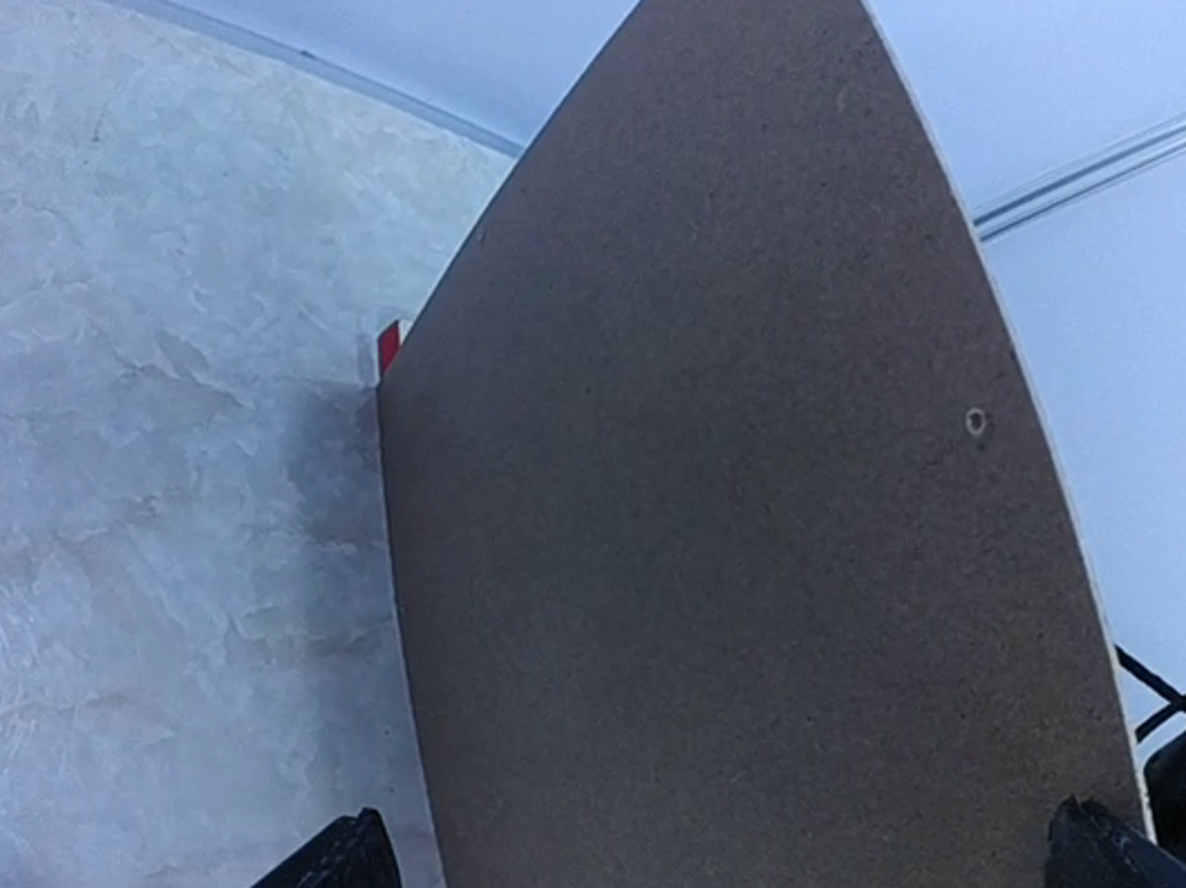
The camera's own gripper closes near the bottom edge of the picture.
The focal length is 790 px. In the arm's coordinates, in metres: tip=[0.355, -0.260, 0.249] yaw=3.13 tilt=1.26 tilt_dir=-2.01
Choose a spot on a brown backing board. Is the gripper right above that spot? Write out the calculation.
Brown backing board: at (761, 663)
Where the gripper would land: (187, 858)
Gap right in the picture ~ 0.038 m
Gap up in the picture ~ 0.043 m
Picture right, in the arm's axes = (cos(yaw), sin(yaw)) = (cos(3.13), sin(3.13)) = (-1.000, 0.012)
Picture up, in the arm's axes = (-sin(yaw), cos(yaw)) = (-0.012, -1.000)
Move = gap right * picture right + gap up * picture up = 0.038 * (-1.000, 0.012) + 0.043 * (-0.012, -1.000) = (-0.039, -0.043) m
Goal = tip + move = (0.355, -0.260) + (-0.039, -0.043) = (0.316, -0.303) m
Distance to move = sqrt((-0.039)**2 + (-0.043)**2) = 0.058 m
Lined up (within 0.02 m)? 0.058 >= 0.02, so no
